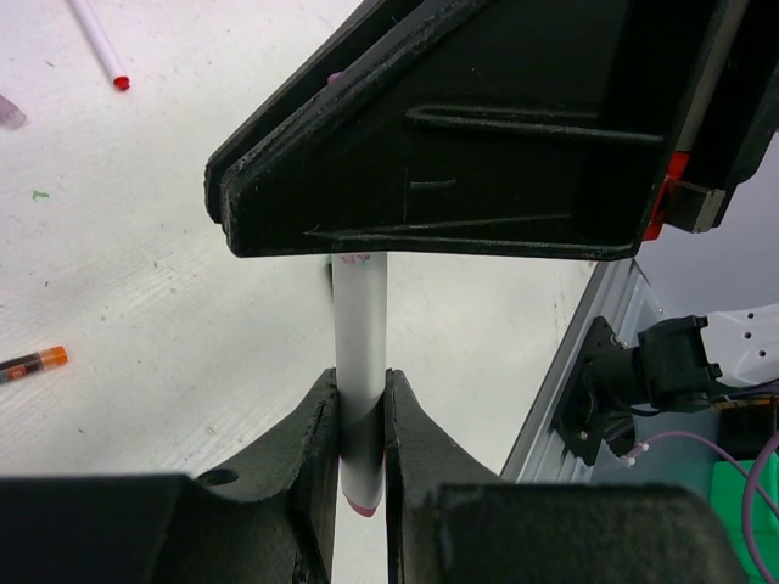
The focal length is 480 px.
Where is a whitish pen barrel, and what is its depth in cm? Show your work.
Location: (362, 323)
Edges: (337, 385), (385, 385)
Size in the image = 385 - 337 = 48 px
Real size ~ 1.2 cm
Distance = focal length * real size / size in the image = 480 * 1.2 / 48 = 12.0 cm
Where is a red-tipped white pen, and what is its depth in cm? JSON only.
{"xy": [97, 43], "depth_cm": 30.3}
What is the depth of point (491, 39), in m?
0.08
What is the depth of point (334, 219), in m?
0.08
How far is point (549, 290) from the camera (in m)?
0.58
